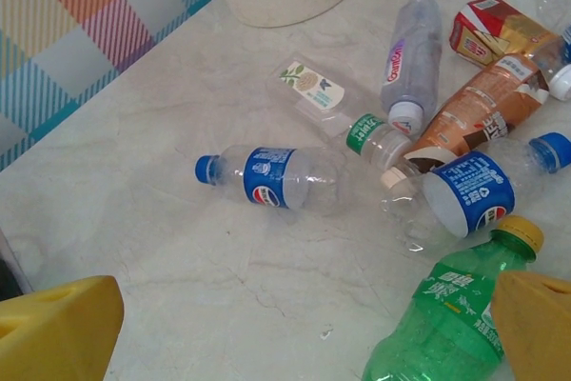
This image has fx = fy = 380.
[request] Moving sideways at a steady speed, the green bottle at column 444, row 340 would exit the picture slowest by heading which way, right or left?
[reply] left
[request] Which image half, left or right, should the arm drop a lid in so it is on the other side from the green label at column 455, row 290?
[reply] left
